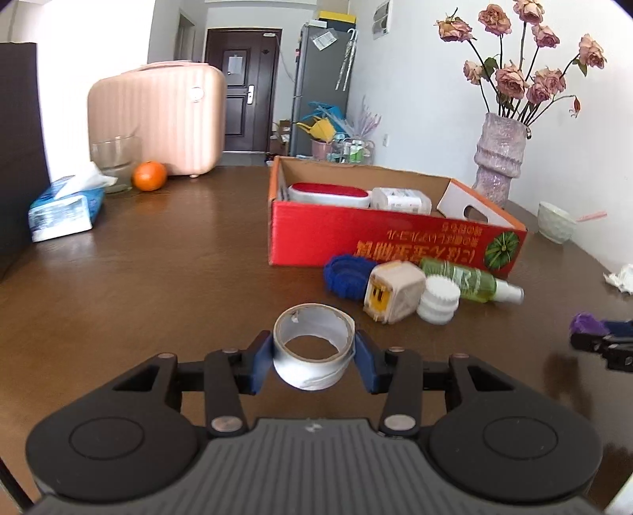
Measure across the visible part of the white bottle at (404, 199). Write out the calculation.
Real span ≈ 9.7 cm
Opposite edges: (370, 196), (431, 203)
Span in the image = sqrt((431 - 370)^2 + (203 - 196)^2) = 61 px
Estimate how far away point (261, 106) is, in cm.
411.6
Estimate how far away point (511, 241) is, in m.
0.317
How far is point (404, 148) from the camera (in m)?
1.620
